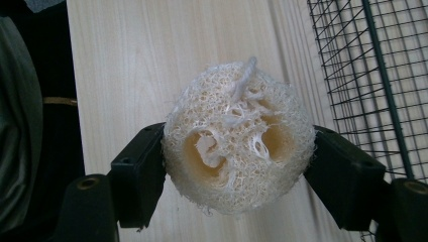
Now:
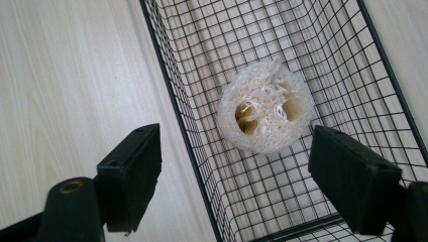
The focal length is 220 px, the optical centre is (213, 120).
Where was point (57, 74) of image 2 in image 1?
[172, 31]
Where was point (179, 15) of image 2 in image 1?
out of view
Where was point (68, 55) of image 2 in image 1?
[188, 14]
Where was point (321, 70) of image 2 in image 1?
out of view
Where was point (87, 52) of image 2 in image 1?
[210, 14]
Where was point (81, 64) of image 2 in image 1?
[201, 25]
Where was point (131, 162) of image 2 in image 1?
on the gripper
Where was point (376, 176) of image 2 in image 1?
on the gripper
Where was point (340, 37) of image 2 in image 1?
out of view
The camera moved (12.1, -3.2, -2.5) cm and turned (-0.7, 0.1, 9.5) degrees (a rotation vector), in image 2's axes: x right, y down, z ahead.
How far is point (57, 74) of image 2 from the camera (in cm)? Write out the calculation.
Match in image 1: (172, 31)
Lens distortion: small
With the camera's turn undone = (172, 31) rotated by (0.7, -0.1, -9.5) degrees = (157, 36)
Shift in x = 157 − 57 = 100 px
Pixels from centre = 157 − 213 = -56 px
Depth = (focal length × move right − pixels from centre × move ahead) ÷ shift = (220 × 12.1 − (-56) × (-2.5)) ÷ 100 = (2662 − 140) ÷ 100 = 2522 ÷ 100 = 25.2 cm
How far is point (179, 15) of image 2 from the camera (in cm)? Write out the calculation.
Match in image 1: out of view, so can't triangulate
Depth by eye ≈ 24.0 cm
